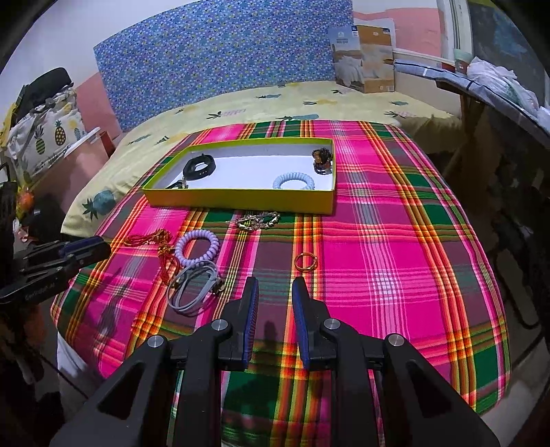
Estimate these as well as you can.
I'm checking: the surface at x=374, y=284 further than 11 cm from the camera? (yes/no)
Yes.
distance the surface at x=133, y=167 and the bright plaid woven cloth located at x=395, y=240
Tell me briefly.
About 78.3 cm apart.
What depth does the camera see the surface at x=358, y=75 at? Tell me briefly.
Estimated at 106.1 cm.
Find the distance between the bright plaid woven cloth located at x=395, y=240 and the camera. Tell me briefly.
About 19.7 cm.
